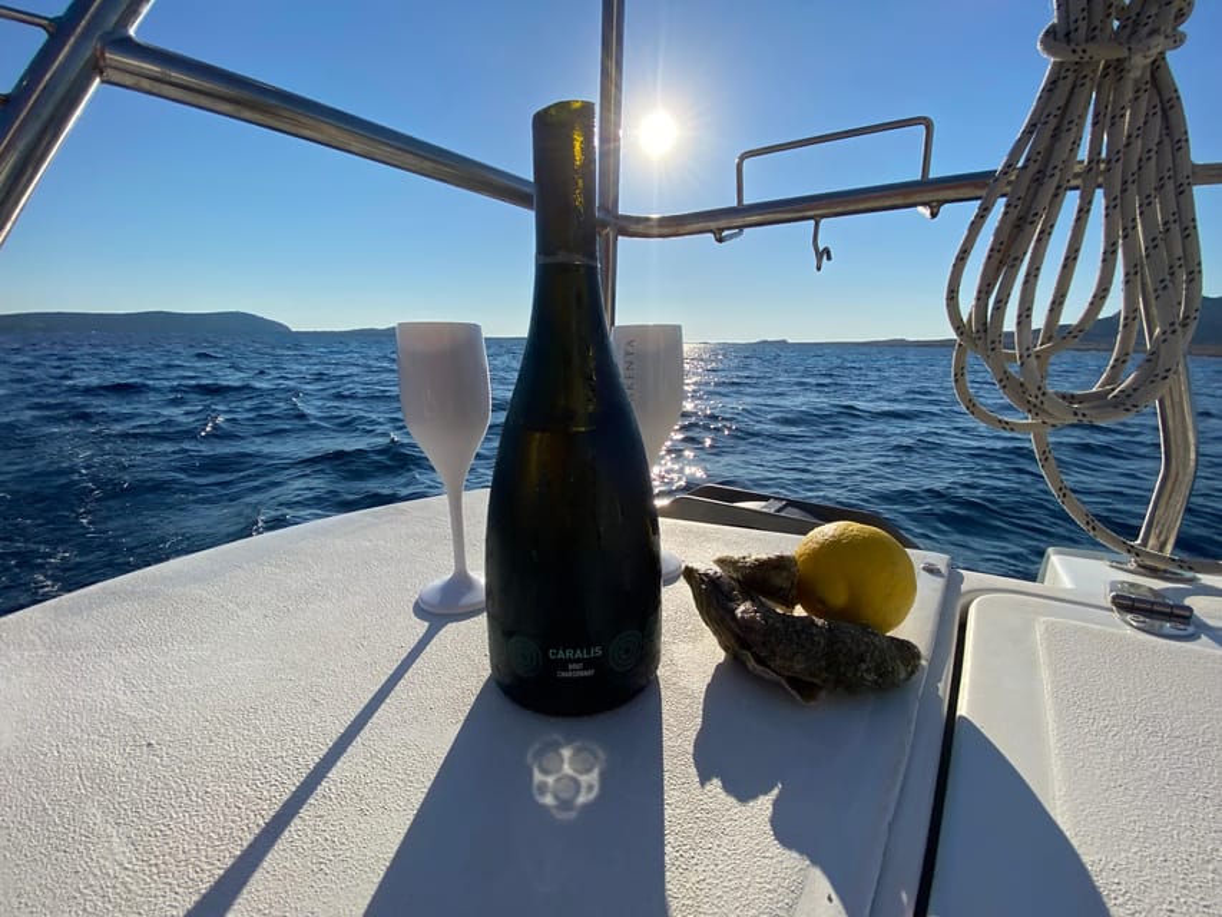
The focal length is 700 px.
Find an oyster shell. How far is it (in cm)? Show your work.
Pixel: (798, 641)
Edge pixels: (684, 578), (904, 681)
Apparent span = √((904 − 684)² + (681 − 578)²) = 243 px
Real span ≈ 12.7 cm
Depth = focal length × real span / apparent span = 700 × 12.7 / 243 = 36.6 cm
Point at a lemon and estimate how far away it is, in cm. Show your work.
Pixel: (855, 575)
Edge pixels: (795, 549), (913, 601)
Apparent span = √((913 − 795)² + (601 − 549)²) = 129 px
Real span ≈ 7.3 cm
Depth = focal length × real span / apparent span = 700 × 7.3 / 129 = 39.6 cm
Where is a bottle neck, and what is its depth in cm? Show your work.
Pixel: (565, 185)
Edge pixels: (565, 102), (566, 262)
Apparent span = √((566 − 565)² + (262 − 102)²) = 160 px
Real span ≈ 7.4 cm
Depth = focal length × real span / apparent span = 700 × 7.4 / 160 = 32.4 cm
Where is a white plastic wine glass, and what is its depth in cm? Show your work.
Pixel: (447, 433)
Edge pixels: (439, 321), (459, 613)
Apparent span = √((459 − 439)² + (613 − 321)²) = 293 px
Real span ≈ 18.4 cm
Depth = focal length × real span / apparent span = 700 × 18.4 / 293 = 44.0 cm
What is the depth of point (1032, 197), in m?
0.49
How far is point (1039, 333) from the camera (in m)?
0.53
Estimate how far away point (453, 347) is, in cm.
43.5
